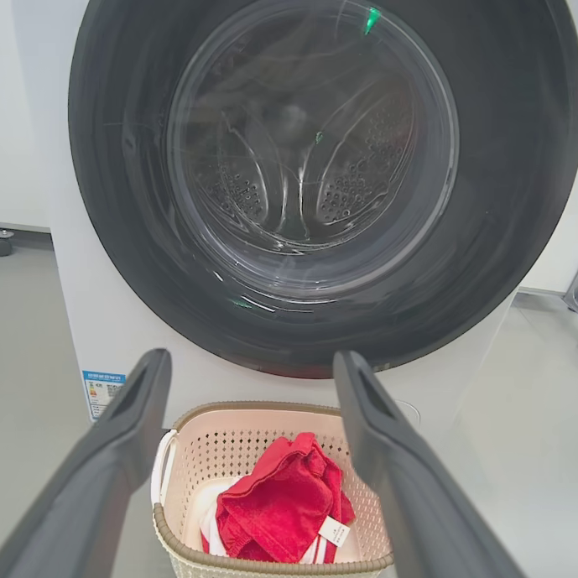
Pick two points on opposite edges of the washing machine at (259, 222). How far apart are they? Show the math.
Physical size ≈ 52.3 cm
Edge pixels: (51, 222), (557, 222)
Size in pixels = 557 - 51 = 506 px
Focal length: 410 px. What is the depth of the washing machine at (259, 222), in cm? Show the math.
Depth = focal length × physical size / size in pixels = 410 × 52.3 / 506 = 42.4 cm
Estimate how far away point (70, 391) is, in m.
0.75
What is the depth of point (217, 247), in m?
0.50
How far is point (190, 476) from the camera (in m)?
0.57
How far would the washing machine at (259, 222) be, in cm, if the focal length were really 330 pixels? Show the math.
Depth = focal length × physical size / size in pixels = 330 × 52.3 / 506 = 34.1 cm
